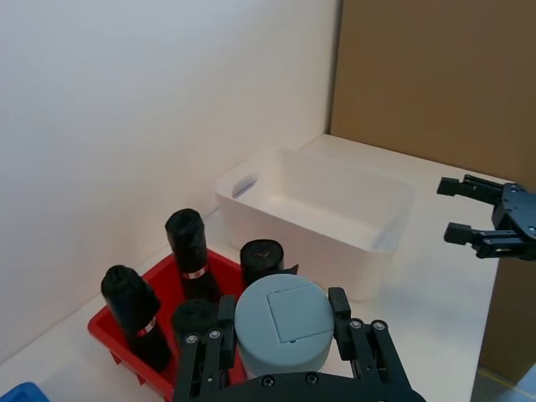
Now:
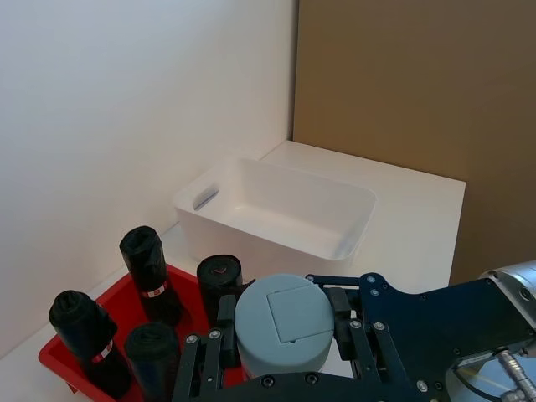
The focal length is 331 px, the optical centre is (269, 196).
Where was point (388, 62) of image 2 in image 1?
[435, 54]
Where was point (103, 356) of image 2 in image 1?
[147, 330]
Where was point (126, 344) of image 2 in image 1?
[172, 319]
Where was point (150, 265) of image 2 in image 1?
[193, 246]
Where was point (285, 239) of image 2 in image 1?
[321, 232]
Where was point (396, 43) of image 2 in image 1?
[445, 35]
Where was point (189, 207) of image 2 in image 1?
[229, 194]
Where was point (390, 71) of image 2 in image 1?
[437, 64]
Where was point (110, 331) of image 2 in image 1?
[154, 307]
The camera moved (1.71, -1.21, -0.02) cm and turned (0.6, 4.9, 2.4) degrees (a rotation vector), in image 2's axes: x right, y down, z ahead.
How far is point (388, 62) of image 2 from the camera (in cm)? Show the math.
In image 1: (435, 54)
Lens distortion: small
With the camera's turn undone = (435, 54) rotated by (-0.6, -4.9, -2.4) degrees = (395, 57)
Shift in x = 395 - 388 = 7 px, too small to triangulate
Depth ≈ 78.5 cm
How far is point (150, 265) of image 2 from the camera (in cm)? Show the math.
In image 1: (193, 246)
Lens distortion: small
With the camera's turn undone = (193, 246) rotated by (-0.6, -4.9, -2.4) degrees = (165, 255)
Shift in x = 165 - 150 = 15 px
Pixels from centre = 165 - 269 = -104 px
Depth = (focal length * move right - pixels from centre * move ahead) / shift = (331 * 1.71 - (-104) * (-0.02)) / 15 = (566.01 - 2.08) / 15 = 563.93 / 15 = 37.6 cm
